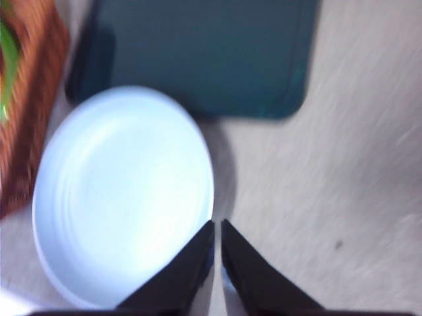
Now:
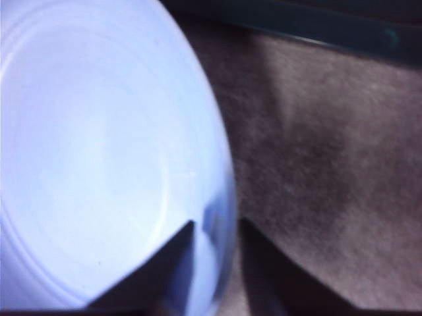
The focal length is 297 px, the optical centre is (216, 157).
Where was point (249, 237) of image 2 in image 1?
on the gripper
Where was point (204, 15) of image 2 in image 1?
[194, 112]
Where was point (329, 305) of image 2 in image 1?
on the gripper
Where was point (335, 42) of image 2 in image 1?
[244, 116]
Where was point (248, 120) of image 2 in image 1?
[216, 151]
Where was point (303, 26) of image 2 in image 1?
[232, 112]
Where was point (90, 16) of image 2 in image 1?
[143, 117]
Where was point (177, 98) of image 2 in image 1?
[184, 146]
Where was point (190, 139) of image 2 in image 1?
[190, 163]
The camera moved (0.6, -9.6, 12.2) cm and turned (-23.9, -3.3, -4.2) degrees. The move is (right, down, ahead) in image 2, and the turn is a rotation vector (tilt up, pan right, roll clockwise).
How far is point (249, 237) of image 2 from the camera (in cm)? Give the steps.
Same point in image 1: it moves with the camera, so can't triangulate
Estimated depth ≈ 10.5 cm
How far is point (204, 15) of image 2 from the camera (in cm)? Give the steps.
Same point in image 1: (194, 112)
Lens distortion: small
Without the rotation = (194, 112) rotated by (23.9, 3.3, 4.2) degrees = (218, -33)
Shift in y = -33 - 15 = -48 px
Pixels from centre = -33 - 157 = -190 px
Depth = (focal length · move down - pixels from centre · move ahead) / shift = (297 · (-9.6) - (-190) · 12.2) / (-48) = (-2851.2 - (-2318)) / (-48) = -533.2 / (-48) = 11.1 cm
